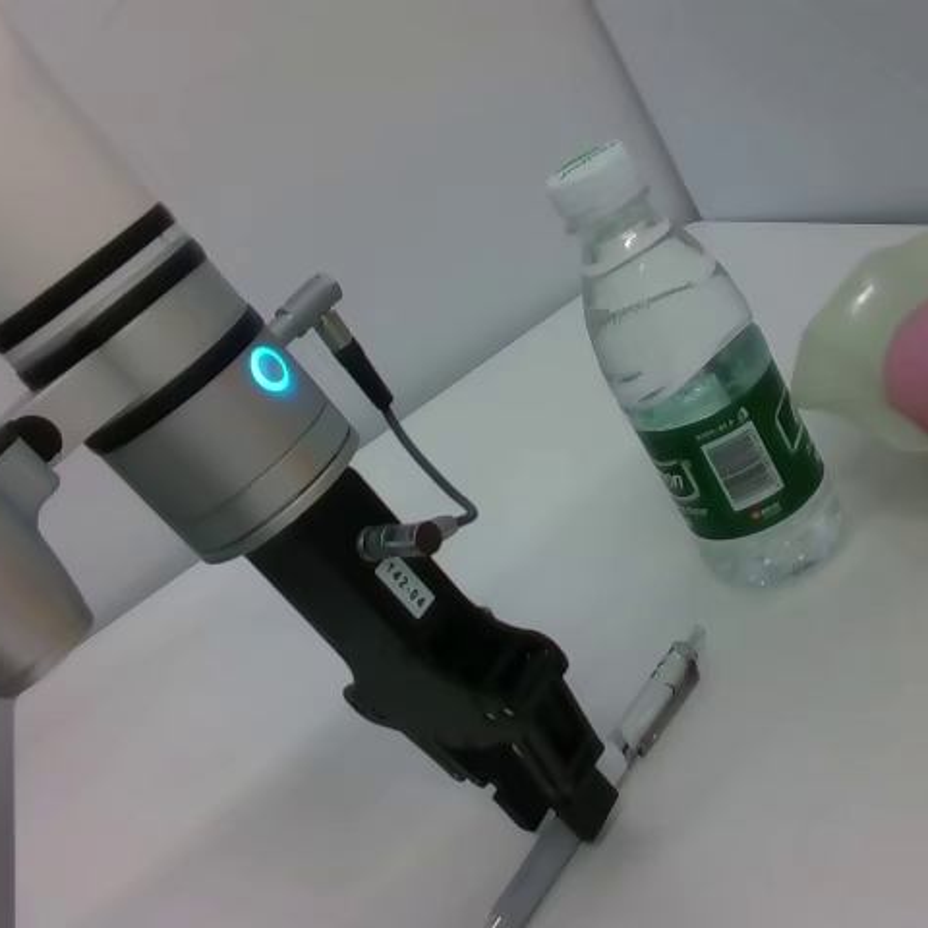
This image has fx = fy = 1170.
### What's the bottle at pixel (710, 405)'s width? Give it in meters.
0.058 m

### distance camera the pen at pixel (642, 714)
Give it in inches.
16.5 in

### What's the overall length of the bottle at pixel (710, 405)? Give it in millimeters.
177 mm

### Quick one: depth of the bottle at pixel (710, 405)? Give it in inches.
16.5 in

